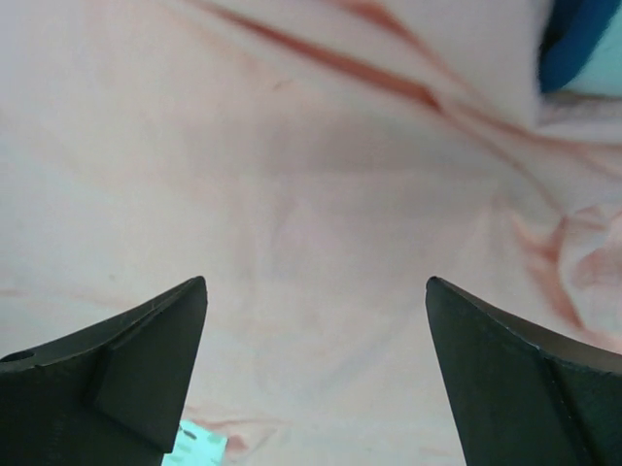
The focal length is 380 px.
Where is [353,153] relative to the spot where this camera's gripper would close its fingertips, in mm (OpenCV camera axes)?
(18, -59, 35)

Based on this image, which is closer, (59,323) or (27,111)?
(27,111)

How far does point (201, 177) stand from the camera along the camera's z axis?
21.0 cm

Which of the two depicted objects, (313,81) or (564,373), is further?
(313,81)

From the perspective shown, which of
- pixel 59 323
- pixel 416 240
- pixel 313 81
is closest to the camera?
pixel 313 81

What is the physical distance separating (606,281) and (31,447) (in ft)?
0.74

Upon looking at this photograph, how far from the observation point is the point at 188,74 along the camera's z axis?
0.18m

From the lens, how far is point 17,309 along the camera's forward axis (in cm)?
31.4

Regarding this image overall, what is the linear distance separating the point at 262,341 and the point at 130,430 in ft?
0.58

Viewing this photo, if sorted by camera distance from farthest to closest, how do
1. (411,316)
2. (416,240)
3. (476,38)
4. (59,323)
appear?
(59,323) > (411,316) > (416,240) > (476,38)

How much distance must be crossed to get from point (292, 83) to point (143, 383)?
0.450ft

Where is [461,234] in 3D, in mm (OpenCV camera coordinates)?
(71, -2, 191)

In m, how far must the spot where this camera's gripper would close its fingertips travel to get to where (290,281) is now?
0.08

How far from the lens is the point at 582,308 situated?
0.20 metres

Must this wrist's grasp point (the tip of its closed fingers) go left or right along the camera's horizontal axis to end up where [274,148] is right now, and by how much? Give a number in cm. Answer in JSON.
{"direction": "left", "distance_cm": 2.1}

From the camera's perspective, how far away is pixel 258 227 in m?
0.22

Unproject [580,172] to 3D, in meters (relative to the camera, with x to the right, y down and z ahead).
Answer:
(0.114, -0.029, 0.164)

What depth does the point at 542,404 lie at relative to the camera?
72mm

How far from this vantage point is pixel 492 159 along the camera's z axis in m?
0.17

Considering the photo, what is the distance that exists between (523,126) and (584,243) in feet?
0.22

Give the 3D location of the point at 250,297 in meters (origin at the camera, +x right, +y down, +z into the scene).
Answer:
(-0.044, 0.038, 0.245)

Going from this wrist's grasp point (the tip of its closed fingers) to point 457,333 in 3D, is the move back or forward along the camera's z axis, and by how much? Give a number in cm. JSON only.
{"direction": "back", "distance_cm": 3.4}

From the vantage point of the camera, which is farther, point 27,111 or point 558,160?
point 27,111

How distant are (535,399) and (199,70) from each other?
0.18m

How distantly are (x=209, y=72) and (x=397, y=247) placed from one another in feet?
0.42

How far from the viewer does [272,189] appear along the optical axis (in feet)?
0.67

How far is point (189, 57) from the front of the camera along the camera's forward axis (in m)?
0.18
